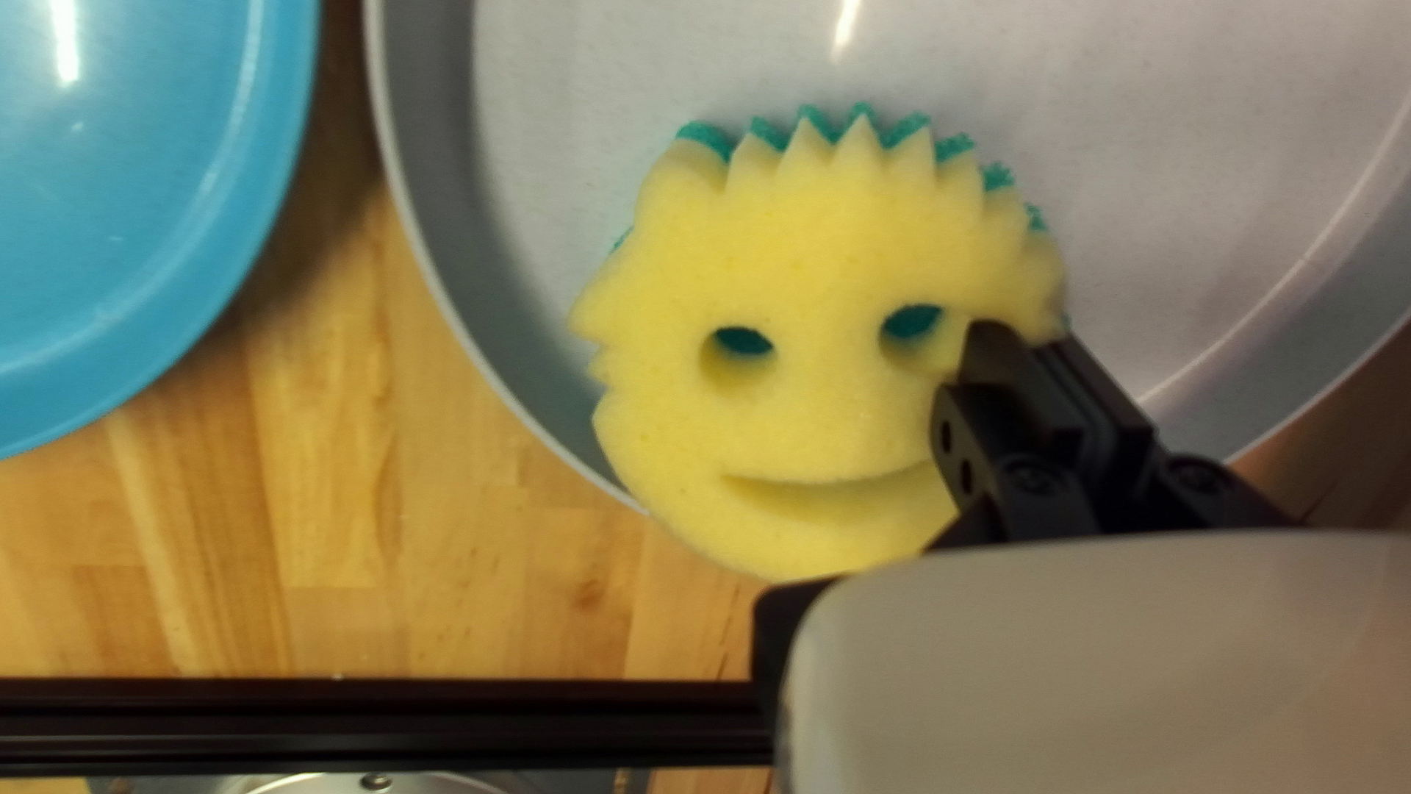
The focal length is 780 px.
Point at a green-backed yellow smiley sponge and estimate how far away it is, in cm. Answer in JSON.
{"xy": [809, 404], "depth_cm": 15.7}
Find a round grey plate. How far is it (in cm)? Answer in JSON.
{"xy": [1205, 118], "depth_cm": 18.5}
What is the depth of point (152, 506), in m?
0.212
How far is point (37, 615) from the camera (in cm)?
22.7
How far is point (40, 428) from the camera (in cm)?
17.0
